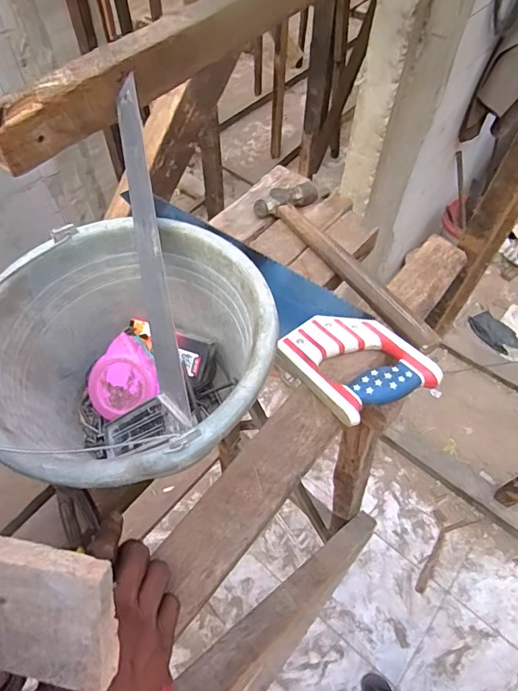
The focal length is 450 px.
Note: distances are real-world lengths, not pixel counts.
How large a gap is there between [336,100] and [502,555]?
243.9 centimetres

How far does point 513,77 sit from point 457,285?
3.431 feet

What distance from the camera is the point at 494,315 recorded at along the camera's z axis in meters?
2.373

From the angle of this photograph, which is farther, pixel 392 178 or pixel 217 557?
pixel 392 178

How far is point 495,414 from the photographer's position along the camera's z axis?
209.6cm

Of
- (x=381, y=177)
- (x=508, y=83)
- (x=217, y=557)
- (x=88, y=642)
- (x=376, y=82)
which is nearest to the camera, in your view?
(x=88, y=642)

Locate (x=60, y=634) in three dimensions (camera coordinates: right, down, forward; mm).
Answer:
(-96, 139, 216)

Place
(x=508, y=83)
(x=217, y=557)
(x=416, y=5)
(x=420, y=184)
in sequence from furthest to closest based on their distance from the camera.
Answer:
(x=420, y=184), (x=508, y=83), (x=416, y=5), (x=217, y=557)

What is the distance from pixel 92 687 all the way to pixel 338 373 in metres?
0.359

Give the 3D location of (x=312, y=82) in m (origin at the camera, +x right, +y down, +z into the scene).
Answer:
(0.217, -1.064, 1.810)

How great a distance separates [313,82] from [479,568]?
2032 mm

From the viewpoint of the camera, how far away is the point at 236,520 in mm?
421

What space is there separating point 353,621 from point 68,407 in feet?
5.304

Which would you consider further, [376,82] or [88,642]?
[376,82]

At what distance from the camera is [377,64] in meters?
1.171

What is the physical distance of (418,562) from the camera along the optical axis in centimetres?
175.5

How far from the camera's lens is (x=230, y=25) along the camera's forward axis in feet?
1.716

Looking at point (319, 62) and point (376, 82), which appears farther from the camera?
point (319, 62)

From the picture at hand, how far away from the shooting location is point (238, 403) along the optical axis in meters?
0.321

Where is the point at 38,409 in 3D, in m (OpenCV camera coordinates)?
(-0.197, 0.057, 0.399)

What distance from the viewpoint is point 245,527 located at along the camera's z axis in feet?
1.381

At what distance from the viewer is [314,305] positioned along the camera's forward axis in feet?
1.819

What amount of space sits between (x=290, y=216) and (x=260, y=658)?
1.812 ft
